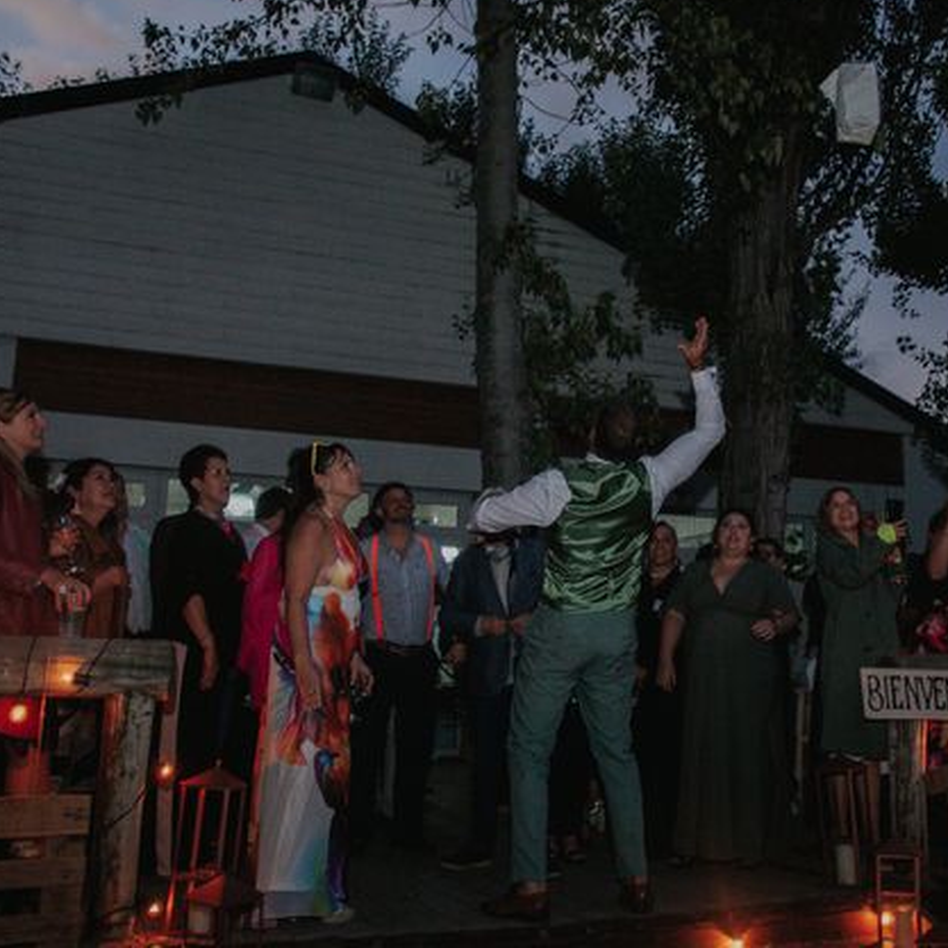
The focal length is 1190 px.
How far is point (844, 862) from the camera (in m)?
6.016
